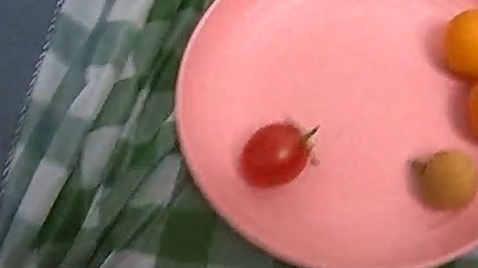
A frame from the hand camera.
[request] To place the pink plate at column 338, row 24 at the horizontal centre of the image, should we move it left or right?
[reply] left
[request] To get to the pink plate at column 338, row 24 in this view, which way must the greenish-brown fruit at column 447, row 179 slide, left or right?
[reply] left
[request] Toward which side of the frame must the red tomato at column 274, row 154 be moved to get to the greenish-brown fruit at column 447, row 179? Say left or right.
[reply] right
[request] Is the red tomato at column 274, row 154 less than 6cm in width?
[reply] yes
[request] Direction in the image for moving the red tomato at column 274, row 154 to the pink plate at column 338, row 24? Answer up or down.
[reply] up
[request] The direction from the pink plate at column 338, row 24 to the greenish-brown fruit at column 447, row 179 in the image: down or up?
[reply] down
